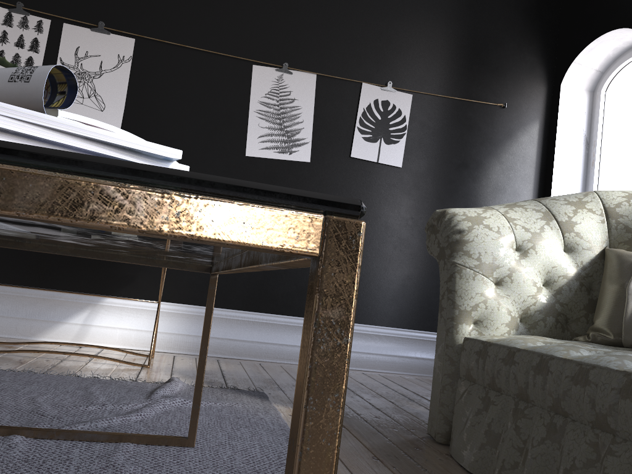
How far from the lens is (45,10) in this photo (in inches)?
141

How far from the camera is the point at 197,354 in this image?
3.66 metres

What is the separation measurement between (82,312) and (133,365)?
78 cm

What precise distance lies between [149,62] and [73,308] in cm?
172

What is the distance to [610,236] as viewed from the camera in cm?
227

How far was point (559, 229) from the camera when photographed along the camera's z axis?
89.2 inches

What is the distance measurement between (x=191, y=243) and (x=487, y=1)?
14.5ft

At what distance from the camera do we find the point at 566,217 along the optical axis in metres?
2.29

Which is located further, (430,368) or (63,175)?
(430,368)

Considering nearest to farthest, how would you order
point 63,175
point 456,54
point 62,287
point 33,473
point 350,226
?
1. point 63,175
2. point 350,226
3. point 33,473
4. point 62,287
5. point 456,54

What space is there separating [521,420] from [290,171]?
2.65 metres

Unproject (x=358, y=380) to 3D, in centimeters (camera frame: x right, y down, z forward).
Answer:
(26, 83, 343)

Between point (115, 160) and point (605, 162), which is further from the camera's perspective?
point (605, 162)

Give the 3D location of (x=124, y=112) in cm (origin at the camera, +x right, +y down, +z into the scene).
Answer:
(-128, -91, 367)

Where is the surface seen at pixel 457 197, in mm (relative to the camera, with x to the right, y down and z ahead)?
(1087, -385, 4200)

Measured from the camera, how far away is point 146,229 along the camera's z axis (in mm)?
275

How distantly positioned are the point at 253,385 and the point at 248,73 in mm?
2222

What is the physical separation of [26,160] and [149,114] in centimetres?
369

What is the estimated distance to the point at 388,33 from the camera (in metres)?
4.14

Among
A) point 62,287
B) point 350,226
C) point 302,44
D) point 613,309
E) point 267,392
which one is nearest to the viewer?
point 350,226

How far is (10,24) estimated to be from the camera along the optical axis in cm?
353

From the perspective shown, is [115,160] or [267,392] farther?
[267,392]

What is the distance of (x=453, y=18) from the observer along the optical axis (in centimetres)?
427
